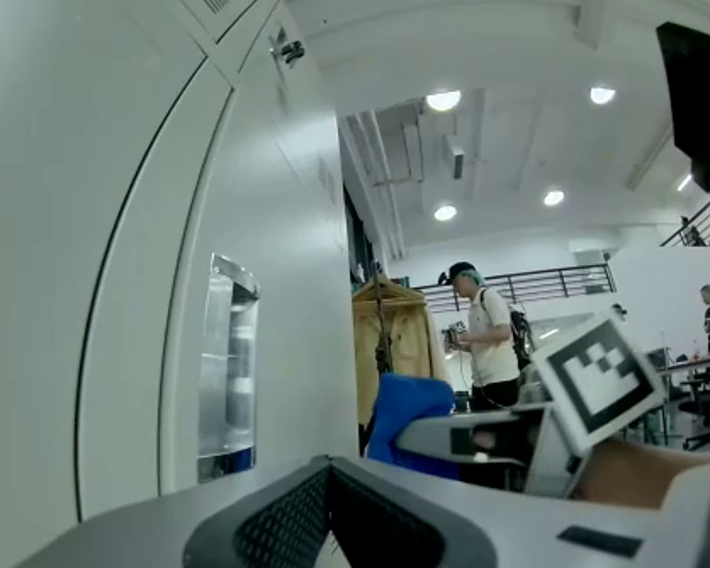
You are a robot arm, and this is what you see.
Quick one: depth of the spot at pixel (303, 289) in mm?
Approximately 225mm.
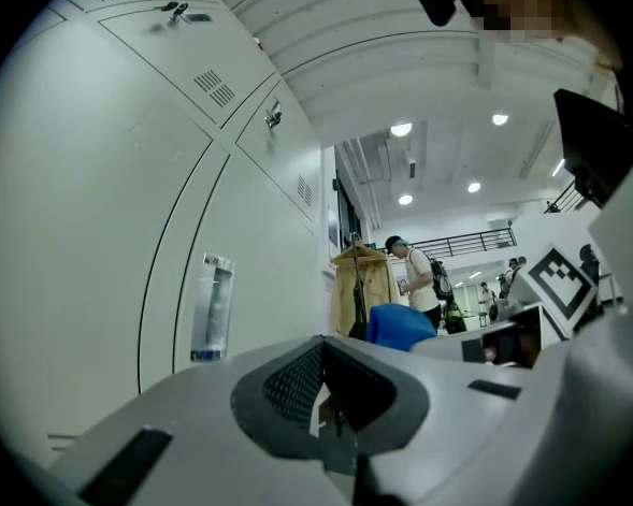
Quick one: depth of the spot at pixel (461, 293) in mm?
Approximately 4339mm.
